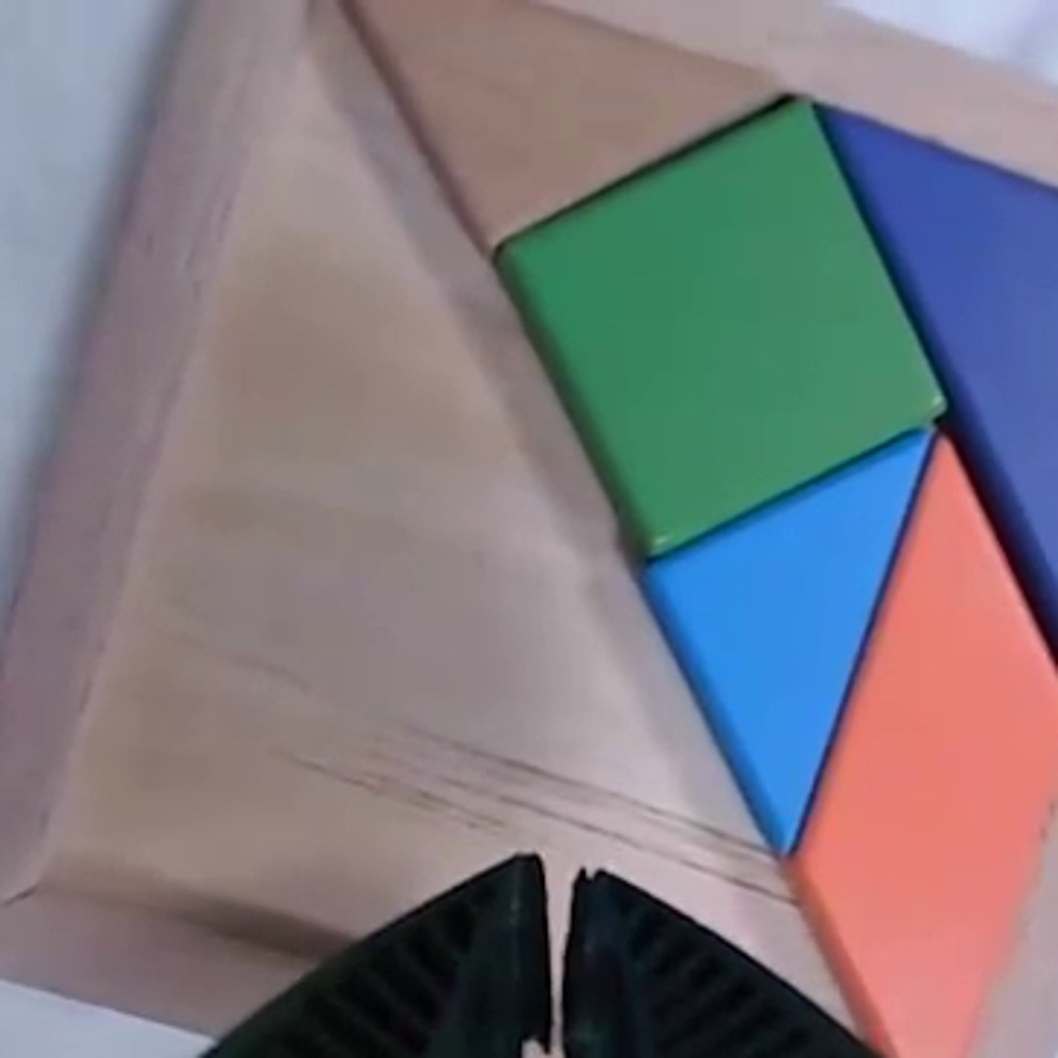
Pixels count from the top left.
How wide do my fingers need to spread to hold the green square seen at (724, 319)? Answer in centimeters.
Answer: 3.5
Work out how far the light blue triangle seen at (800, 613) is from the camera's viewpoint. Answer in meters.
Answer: 0.135
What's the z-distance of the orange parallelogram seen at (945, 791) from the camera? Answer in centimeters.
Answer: 13.8
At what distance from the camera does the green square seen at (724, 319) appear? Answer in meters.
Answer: 0.133
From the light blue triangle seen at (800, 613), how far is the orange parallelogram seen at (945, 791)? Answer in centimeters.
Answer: 2.4
